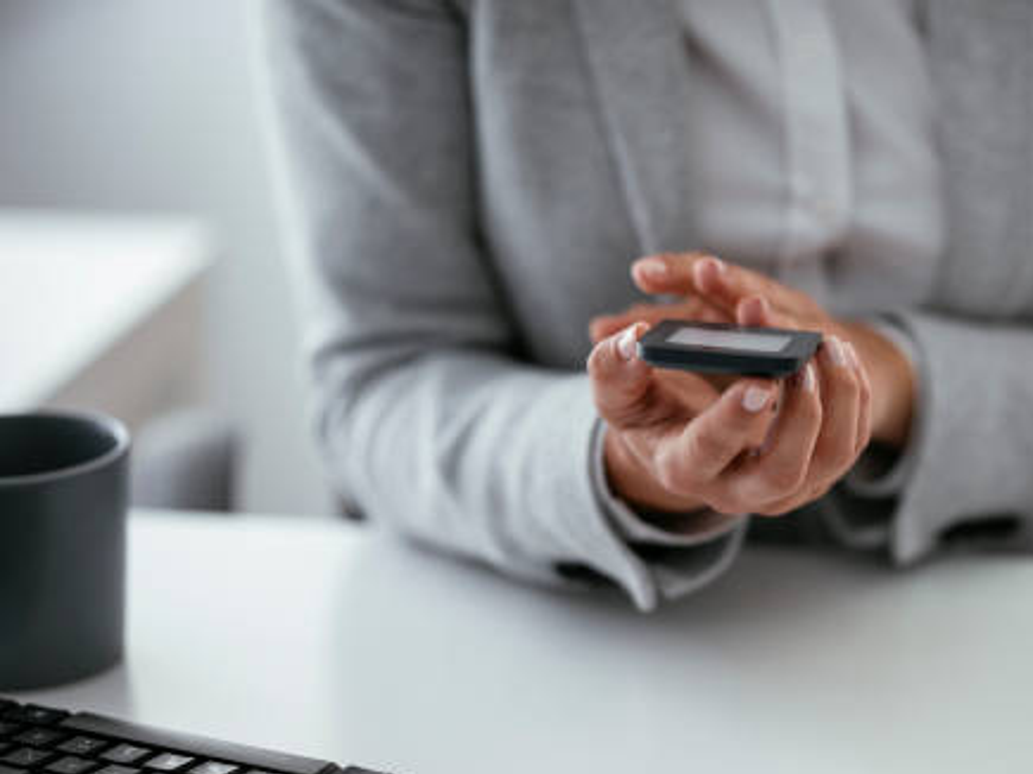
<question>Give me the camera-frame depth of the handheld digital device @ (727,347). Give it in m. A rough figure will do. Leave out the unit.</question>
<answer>1.2</answer>
